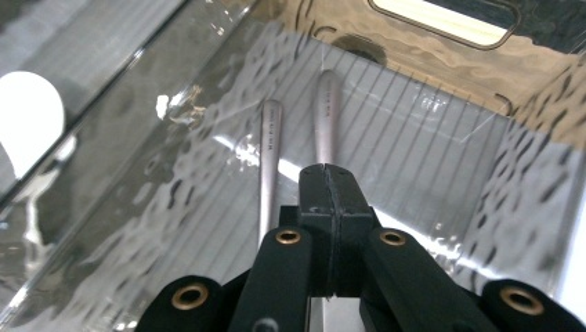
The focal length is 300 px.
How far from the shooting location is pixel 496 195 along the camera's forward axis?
0.163 metres

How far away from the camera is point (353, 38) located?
0.218m

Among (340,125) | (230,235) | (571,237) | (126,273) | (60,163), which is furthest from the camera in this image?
(340,125)

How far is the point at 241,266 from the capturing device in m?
0.172

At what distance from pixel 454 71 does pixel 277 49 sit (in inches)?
4.84

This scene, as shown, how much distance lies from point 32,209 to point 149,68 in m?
0.077

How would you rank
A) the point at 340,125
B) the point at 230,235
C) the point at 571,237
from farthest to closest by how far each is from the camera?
1. the point at 340,125
2. the point at 230,235
3. the point at 571,237

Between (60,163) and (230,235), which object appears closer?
(60,163)

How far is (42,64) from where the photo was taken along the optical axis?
0.229m

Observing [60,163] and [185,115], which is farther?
[185,115]

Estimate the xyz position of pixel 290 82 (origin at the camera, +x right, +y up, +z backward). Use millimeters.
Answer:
(-1, 59, -213)

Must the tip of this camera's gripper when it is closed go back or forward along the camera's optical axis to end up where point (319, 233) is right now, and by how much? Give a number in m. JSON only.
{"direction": "back", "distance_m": 0.033}

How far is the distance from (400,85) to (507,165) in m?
0.084

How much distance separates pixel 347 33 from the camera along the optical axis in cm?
21.7

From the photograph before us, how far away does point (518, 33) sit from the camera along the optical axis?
0.164 meters

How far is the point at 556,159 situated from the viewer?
5.05 inches

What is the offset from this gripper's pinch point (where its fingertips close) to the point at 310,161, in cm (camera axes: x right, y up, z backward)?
(0.2, 1.0, -8.0)

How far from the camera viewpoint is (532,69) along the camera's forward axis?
0.572ft

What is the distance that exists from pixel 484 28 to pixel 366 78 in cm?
7.3

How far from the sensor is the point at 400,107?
204mm

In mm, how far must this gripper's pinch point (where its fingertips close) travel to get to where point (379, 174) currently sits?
88

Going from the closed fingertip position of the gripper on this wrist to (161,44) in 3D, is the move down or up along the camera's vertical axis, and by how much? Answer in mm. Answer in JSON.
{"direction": "up", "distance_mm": 64}

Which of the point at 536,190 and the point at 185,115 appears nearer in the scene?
the point at 536,190

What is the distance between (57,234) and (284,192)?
0.381 ft

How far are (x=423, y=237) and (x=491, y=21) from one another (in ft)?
0.422

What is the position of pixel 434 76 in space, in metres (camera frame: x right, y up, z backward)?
(0.098, 0.062, -0.207)

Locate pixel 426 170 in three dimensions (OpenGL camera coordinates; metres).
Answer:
(0.084, -0.003, -0.188)
